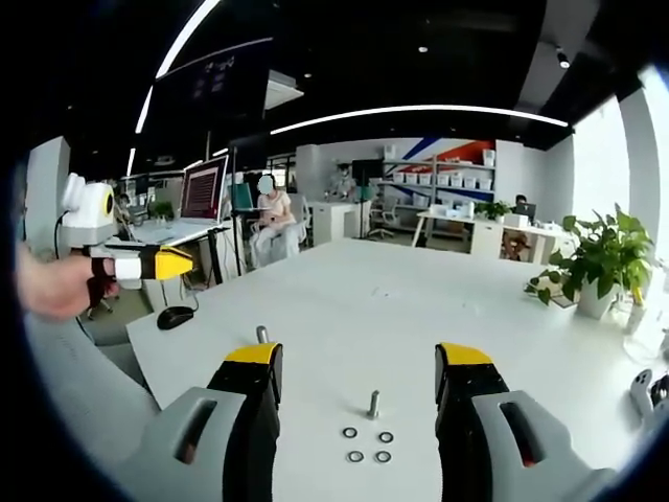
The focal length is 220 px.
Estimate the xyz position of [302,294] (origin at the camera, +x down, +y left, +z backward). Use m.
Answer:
(0.119, 0.139, -0.605)

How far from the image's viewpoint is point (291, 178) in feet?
20.911

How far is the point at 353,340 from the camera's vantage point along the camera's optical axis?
417 millimetres

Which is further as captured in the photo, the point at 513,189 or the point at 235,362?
the point at 513,189

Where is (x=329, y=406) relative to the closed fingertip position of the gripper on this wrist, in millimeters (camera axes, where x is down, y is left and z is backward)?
(163, 43, -130)

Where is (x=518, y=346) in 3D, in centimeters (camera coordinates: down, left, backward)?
(20.3, -35.7, -34.4)

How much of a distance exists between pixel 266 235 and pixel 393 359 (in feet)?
8.032

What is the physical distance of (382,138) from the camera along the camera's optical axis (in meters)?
5.729

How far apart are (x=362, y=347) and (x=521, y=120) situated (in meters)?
6.126

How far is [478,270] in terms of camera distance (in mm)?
823

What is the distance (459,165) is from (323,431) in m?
6.379

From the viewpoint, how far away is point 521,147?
425.9 centimetres

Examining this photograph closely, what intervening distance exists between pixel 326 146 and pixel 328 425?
6970 mm

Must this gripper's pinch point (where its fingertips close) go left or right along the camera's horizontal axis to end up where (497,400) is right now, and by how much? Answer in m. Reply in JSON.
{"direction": "right", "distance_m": 0.037}

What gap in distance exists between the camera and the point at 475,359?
0.265ft

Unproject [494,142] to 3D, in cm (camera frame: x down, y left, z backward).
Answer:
(-297.2, -387.6, -459.4)

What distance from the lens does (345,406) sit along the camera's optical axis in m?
0.259

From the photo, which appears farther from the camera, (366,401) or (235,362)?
(366,401)

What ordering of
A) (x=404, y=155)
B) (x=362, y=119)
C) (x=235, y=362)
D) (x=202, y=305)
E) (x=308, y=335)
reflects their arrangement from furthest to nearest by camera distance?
(x=404, y=155), (x=362, y=119), (x=202, y=305), (x=308, y=335), (x=235, y=362)

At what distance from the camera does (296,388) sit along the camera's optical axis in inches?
11.29

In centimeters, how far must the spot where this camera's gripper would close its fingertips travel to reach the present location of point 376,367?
25.8

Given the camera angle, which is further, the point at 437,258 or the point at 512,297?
the point at 437,258

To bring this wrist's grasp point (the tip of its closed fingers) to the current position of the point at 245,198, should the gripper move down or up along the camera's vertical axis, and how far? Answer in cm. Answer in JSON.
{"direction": "up", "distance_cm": 58.3}

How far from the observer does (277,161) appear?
6.267m

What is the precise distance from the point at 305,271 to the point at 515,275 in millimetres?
855

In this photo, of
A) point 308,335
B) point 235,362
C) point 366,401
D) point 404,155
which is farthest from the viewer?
point 404,155

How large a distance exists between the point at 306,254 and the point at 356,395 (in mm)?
767
